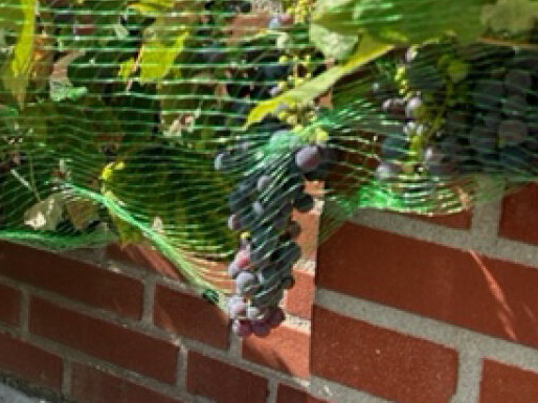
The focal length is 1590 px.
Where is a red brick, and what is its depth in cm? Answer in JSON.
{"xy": [73, 278], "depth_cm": 170.7}
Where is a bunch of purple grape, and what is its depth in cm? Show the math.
Pixel: (265, 226)
Edges: (252, 334), (281, 131)
Span in pixels = √((281 - 252)² + (334 - 131)²) = 205 px
Real span ≈ 15.3 cm
Depth = focal length · real span / span in pixels = 1590 · 15.3 / 205 = 118.7 cm
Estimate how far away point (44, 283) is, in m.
1.738
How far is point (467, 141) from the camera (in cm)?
104.7
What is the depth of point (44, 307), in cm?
174.2
